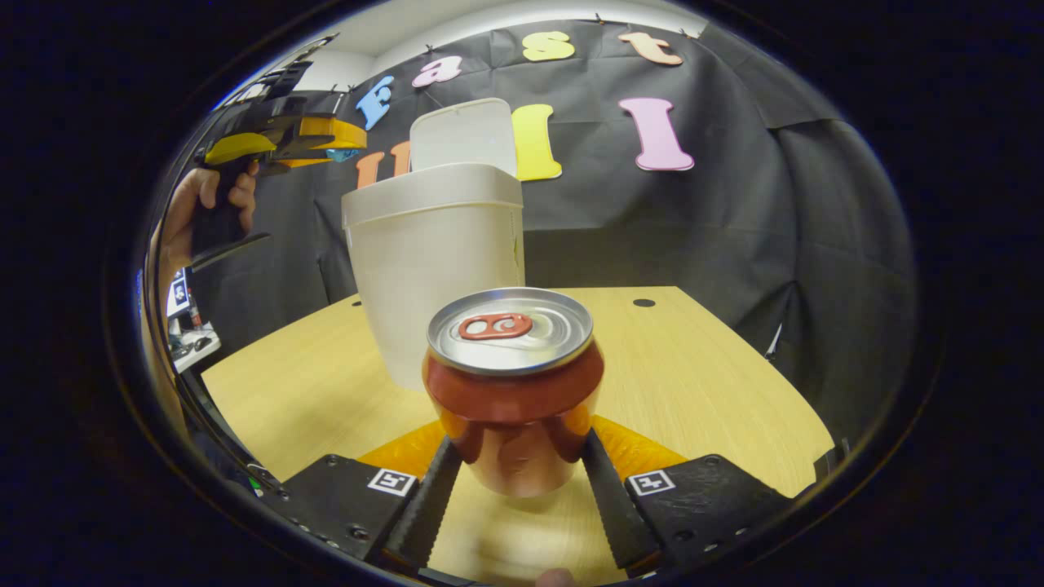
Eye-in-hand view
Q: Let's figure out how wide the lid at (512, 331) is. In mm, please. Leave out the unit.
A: 55
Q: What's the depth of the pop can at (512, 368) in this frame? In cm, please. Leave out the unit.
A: 6.9
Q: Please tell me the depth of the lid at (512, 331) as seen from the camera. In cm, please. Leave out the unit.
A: 8.3
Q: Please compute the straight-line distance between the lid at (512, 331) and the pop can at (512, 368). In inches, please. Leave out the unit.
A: 0.7
